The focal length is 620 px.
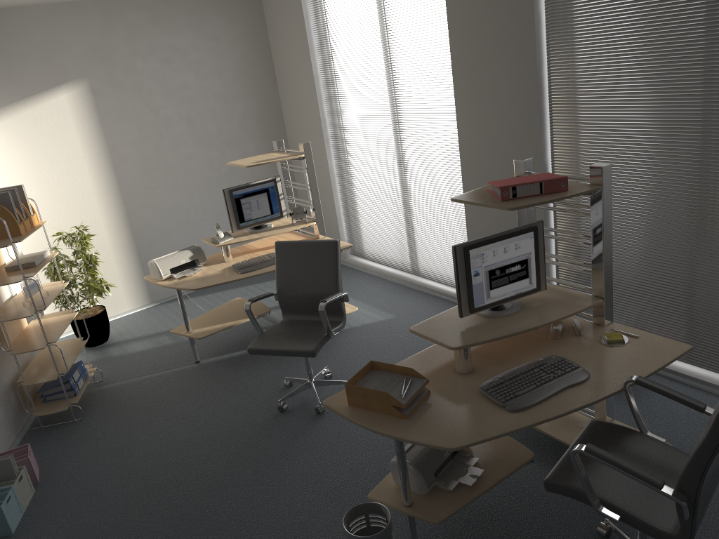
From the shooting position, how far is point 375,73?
5740mm

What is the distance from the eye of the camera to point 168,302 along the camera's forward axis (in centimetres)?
661

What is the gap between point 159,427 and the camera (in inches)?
169

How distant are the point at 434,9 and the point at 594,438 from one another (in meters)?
3.58

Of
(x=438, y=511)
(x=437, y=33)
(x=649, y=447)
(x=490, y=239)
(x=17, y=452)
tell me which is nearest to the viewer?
(x=649, y=447)

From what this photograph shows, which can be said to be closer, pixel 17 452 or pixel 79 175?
pixel 17 452

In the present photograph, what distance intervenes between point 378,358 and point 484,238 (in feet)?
6.56

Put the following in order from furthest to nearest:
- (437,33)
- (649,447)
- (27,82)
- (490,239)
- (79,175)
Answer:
(79,175) > (27,82) > (437,33) > (490,239) > (649,447)

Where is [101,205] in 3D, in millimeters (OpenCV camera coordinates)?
(-2530, -623, 6104)

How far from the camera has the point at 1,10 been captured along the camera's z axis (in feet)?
17.5

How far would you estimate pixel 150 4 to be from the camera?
5.99m

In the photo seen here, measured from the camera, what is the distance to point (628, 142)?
3.78 meters

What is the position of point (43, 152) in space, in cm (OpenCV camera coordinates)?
(-291, -107, 572)

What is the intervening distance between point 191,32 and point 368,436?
14.9ft

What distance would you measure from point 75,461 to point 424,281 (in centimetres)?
331

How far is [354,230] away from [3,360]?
3506 millimetres

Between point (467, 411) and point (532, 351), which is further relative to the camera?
point (532, 351)

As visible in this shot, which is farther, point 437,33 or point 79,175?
point 79,175

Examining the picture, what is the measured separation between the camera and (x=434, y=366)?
10.1 feet

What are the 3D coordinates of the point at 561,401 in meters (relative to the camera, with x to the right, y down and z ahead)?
(0.85, 0.56, 2.63)

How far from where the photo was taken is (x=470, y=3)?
171 inches

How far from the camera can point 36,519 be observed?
3561 millimetres

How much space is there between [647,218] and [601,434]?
1.71 meters
